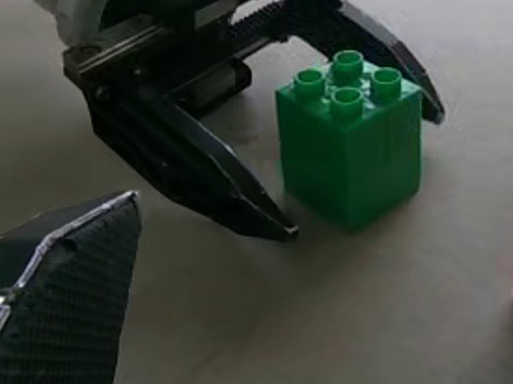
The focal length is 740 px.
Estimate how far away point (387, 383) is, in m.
0.189
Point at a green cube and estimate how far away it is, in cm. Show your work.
Position in the image: (349, 112)
Edge pixels: (348, 51), (348, 228)
Apparent span = 228 - 51 = 177 px
Real span ≈ 5.6 cm
Distance = focal length * real span / apparent span = 740 * 5.6 / 177 = 23.4 cm
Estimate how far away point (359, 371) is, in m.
0.192
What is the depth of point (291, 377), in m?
0.192
